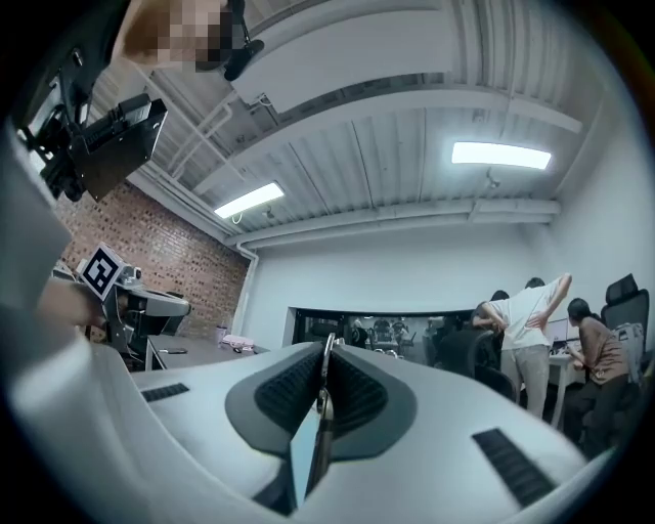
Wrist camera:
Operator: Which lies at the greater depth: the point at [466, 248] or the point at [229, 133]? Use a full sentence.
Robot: For the point at [466, 248] versus the point at [229, 133], the deeper object is the point at [466, 248].
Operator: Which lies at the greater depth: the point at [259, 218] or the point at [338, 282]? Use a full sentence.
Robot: For the point at [259, 218] versus the point at [338, 282], the deeper object is the point at [259, 218].
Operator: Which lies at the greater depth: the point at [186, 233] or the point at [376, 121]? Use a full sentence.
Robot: For the point at [186, 233] versus the point at [376, 121], the deeper object is the point at [186, 233].
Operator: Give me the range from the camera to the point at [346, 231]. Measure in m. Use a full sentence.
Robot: The point at [346, 231] lies at roughly 2.07 m from the camera.
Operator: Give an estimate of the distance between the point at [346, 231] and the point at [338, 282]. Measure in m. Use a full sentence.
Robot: A straight line from the point at [346, 231] to the point at [338, 282] would be 0.79 m long.
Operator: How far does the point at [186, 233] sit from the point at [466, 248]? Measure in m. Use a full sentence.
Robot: The direct distance between the point at [466, 248] and the point at [186, 233] works out to 4.33 m.
